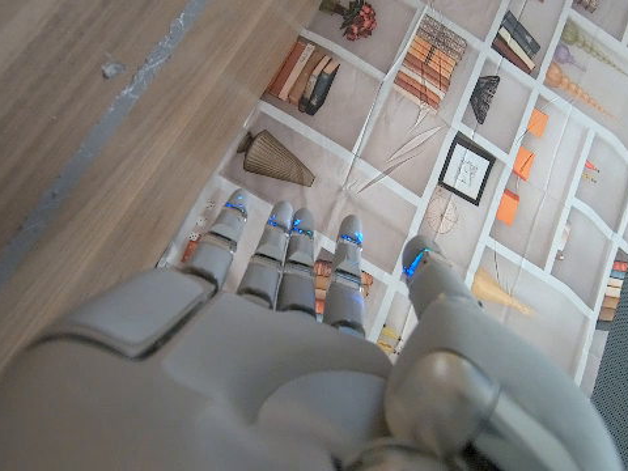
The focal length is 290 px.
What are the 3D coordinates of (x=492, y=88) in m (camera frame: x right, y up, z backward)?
(0.357, 0.272, -0.601)

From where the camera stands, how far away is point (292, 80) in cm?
49.9

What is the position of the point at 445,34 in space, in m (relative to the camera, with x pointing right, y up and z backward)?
(0.260, 0.368, -0.594)

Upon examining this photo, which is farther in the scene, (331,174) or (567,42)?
(567,42)

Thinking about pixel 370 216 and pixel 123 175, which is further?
pixel 370 216

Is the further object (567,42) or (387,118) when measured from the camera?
(567,42)

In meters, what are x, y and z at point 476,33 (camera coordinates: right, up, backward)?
(0.332, 0.382, -0.615)

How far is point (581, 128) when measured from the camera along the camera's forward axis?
0.645m

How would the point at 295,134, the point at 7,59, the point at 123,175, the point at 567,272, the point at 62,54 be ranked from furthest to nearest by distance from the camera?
the point at 567,272 > the point at 295,134 > the point at 123,175 > the point at 62,54 > the point at 7,59

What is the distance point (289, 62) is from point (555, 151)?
56.1 cm

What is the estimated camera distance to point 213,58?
285 mm

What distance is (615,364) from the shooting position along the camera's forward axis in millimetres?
1106

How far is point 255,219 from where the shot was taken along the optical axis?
1.464 feet

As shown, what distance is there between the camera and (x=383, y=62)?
21.54 inches

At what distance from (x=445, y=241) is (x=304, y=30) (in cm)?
42.9

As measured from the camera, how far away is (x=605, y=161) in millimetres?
648

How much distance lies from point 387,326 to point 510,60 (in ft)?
1.881

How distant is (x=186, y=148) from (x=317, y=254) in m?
0.236

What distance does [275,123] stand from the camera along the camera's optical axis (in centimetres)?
47.9

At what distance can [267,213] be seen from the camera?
1.483 ft

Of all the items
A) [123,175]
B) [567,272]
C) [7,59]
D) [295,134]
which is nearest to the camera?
[7,59]

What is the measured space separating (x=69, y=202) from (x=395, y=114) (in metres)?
0.497

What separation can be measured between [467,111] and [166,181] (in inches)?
21.71
